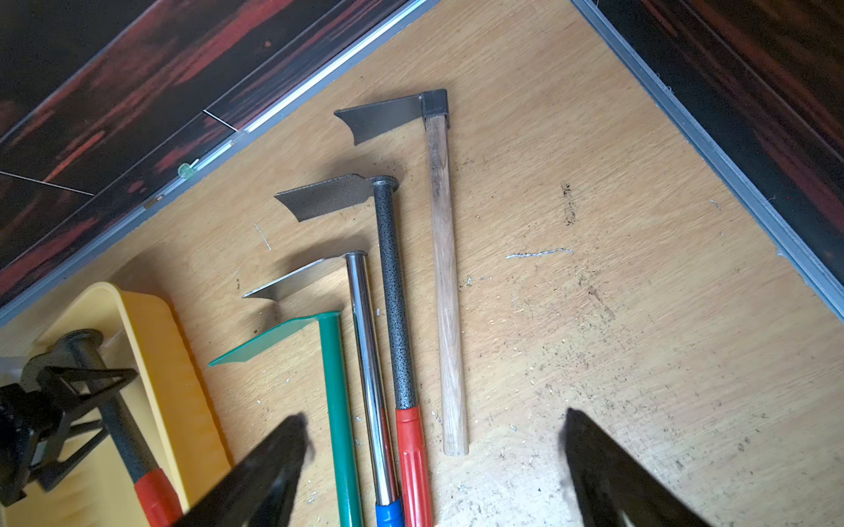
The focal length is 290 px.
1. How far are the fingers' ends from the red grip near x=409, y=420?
Straight-line range from the fingertips to the red grip near x=409, y=420: 21.9 centimeters.
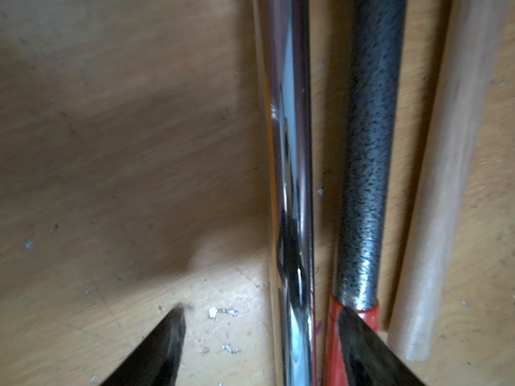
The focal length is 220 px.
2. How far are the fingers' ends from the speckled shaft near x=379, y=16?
Straight-line range from the fingertips to the speckled shaft near x=379, y=16: 12.2 centimeters.
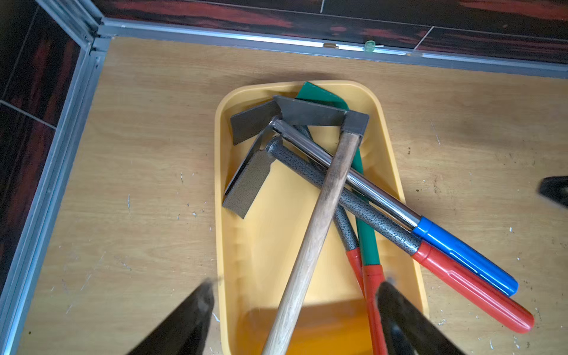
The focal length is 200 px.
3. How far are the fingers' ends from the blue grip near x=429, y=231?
Straight-line range from the fingertips to the blue grip near x=429, y=231: 21.4 centimeters.
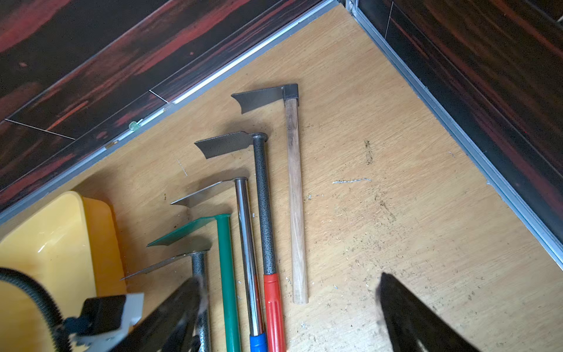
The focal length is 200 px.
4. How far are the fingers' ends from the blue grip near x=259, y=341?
Straight-line range from the fingertips to the blue grip near x=259, y=341: 28.3 centimeters.
